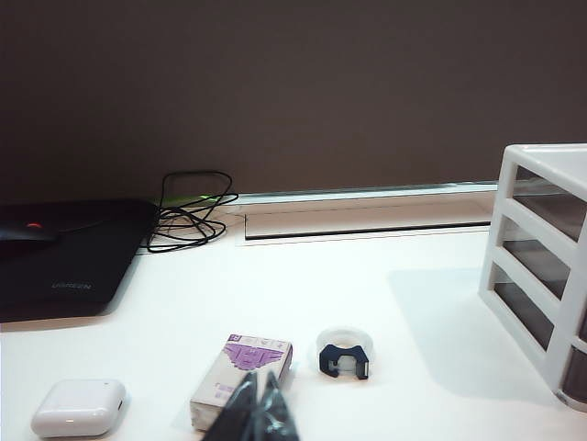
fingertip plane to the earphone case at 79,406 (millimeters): 119
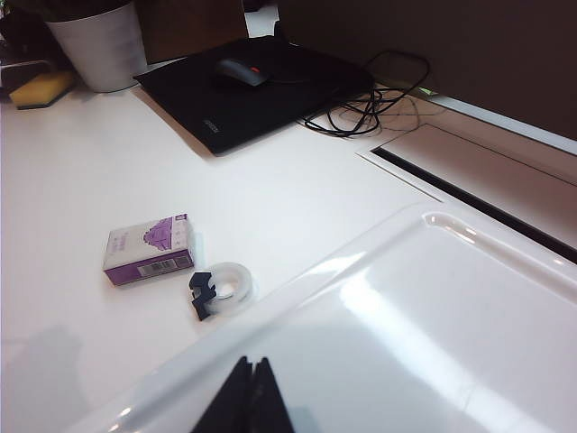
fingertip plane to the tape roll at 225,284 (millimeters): 194
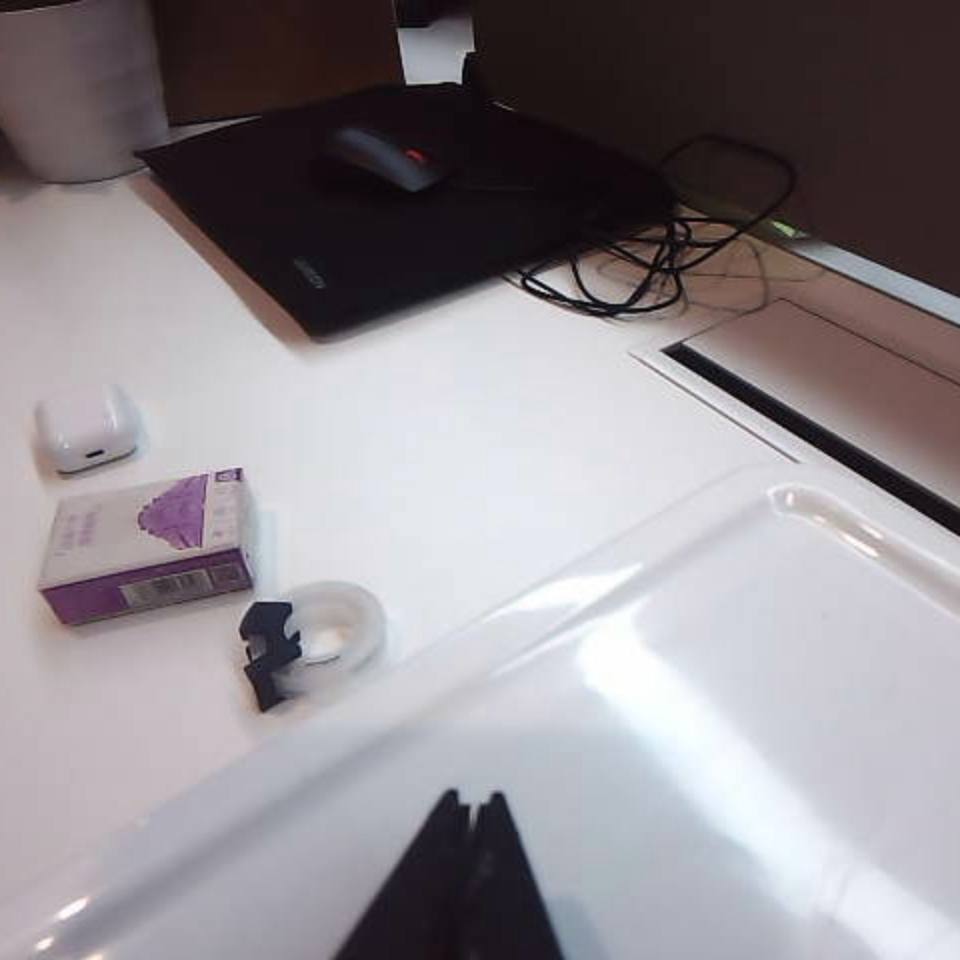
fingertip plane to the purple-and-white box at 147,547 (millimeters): 220
